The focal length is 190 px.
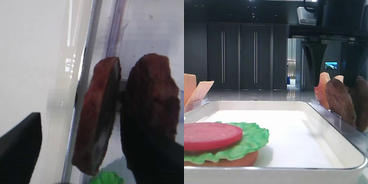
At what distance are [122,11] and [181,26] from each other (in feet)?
0.199

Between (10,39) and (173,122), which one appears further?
(10,39)

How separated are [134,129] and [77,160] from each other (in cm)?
4.4

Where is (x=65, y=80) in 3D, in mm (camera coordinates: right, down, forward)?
(-28, -12, 196)

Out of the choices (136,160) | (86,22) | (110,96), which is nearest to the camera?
(136,160)

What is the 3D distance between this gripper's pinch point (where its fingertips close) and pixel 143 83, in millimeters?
53

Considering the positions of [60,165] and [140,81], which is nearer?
[140,81]

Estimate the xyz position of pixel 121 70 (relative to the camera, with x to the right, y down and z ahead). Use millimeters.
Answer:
(31, -23, 198)

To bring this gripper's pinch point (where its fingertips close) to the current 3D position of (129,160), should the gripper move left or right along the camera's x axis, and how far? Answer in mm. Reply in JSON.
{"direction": "right", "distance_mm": 28}

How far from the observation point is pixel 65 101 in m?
0.201

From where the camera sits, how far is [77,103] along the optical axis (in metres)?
0.201

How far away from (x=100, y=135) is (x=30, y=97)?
10.1cm

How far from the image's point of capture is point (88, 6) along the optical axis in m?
0.183

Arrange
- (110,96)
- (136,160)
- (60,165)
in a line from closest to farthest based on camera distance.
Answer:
(136,160)
(110,96)
(60,165)

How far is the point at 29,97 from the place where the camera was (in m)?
0.198

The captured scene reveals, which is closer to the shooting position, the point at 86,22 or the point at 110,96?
the point at 110,96

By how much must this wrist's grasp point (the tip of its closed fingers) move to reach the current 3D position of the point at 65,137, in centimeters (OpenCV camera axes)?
(-2.3, 2.9, 8.6)

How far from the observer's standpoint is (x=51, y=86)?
19.7cm

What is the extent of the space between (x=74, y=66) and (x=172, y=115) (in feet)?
0.373

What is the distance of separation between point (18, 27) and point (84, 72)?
8.0cm

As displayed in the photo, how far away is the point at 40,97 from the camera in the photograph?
0.199 meters

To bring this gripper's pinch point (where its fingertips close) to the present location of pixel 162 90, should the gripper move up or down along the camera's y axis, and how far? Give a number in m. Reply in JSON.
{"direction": "up", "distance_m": 0.022}

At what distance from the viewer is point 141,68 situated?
0.146 metres

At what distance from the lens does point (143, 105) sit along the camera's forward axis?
0.129 m

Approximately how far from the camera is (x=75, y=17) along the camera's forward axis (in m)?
0.184

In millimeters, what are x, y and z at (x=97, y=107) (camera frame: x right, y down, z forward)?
(3, 9, 114)

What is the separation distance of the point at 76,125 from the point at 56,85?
0.162 ft
